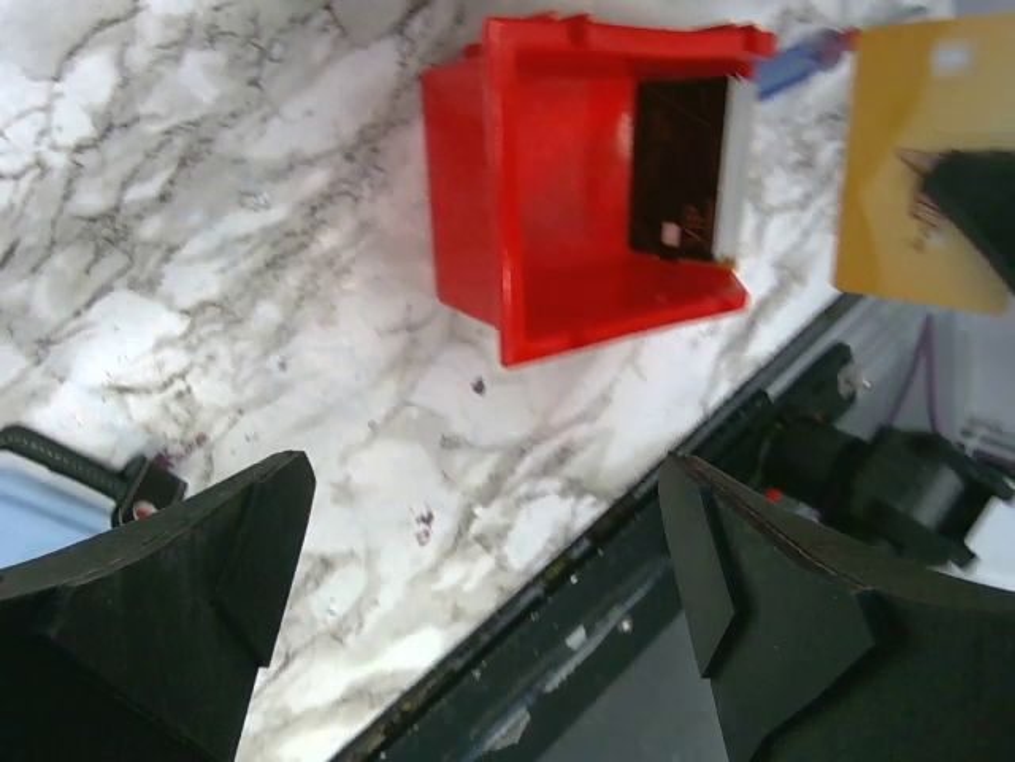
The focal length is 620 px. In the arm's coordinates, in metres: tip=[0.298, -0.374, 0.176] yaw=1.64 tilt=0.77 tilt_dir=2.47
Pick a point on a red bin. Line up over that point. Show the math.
Red bin: pixel (530, 115)
Where the gripper would land: (304, 333)
Gap right in the image ~ 0.115 m
Gap up in the image ~ 0.093 m
Image right, in the arm's axes = (cos(yaw), sin(yaw)) = (cos(1.64), sin(1.64)) = (-0.069, 0.998)
Image up, in the arm's axes = (-sin(yaw), cos(yaw)) = (-0.998, -0.069)
Move = gap right * image right + gap up * image up = 0.115 * (-0.069, 0.998) + 0.093 * (-0.998, -0.069) = (-0.101, 0.108) m
New position = tip + move = (0.298, -0.374) + (-0.101, 0.108) = (0.197, -0.266) m
Length of the move = sqrt((-0.101)**2 + 0.108**2) = 0.148 m
Lined up already (within 0.02 m)? 0.148 >= 0.02, so no
